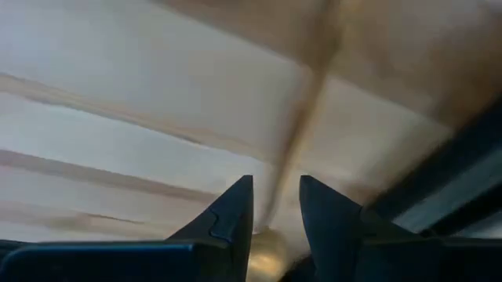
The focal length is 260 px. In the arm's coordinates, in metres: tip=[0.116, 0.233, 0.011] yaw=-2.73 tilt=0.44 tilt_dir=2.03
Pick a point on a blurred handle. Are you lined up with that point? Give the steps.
Blurred handle: at (302, 134)
Where the gripper would land: (276, 141)
Error right in the image ≈ 0.012 m
Error up in the image ≈ 0.005 m
Image right, in the arm's axes = (cos(yaw), sin(yaw)) = (cos(-2.73), sin(-2.73)) = (-0.916, -0.400)
Image up, in the arm's axes = (-sin(yaw), cos(yaw)) = (0.400, -0.916)
Move = error right · image right + error up · image up = 0.012 · (-0.916, -0.400) + 0.005 · (0.400, -0.916) = (-0.009, -0.009) m
Goal = tip + move = (0.116, 0.233) + (-0.009, -0.009) = (0.107, 0.224) m
Length of the move = √((-0.009)² + (-0.009)²) = 0.013 m
Lined up (within 0.02 m)? 0.013 < 0.02, so yes
